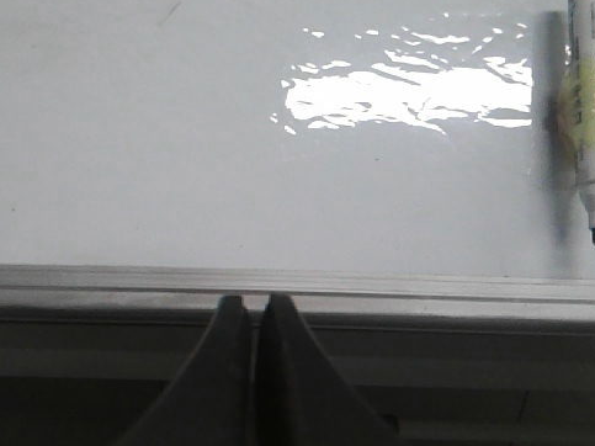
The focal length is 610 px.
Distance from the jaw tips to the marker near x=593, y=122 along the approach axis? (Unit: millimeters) Approximately 148 mm
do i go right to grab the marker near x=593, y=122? Yes
